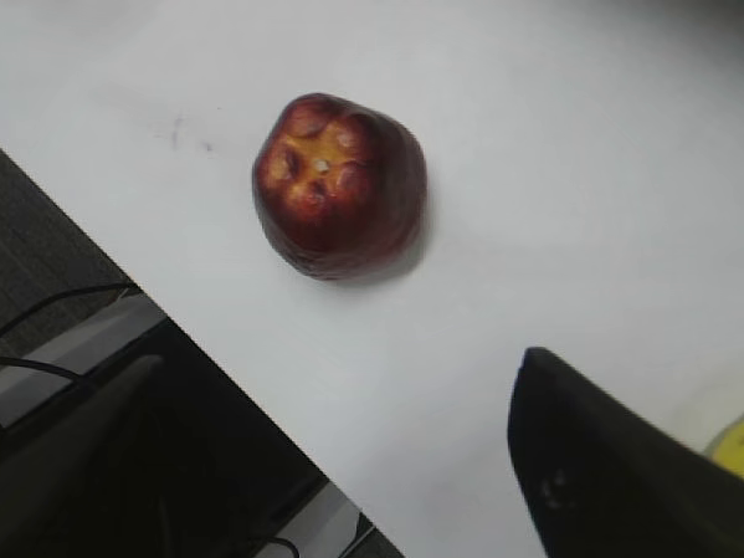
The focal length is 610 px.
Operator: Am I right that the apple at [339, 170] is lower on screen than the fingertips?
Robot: No.
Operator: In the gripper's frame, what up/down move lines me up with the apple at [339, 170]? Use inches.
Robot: Up: 0.8in.
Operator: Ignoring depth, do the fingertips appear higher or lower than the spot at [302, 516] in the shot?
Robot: Higher.
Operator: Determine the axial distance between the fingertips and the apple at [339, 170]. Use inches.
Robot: Roughly 3.9in.
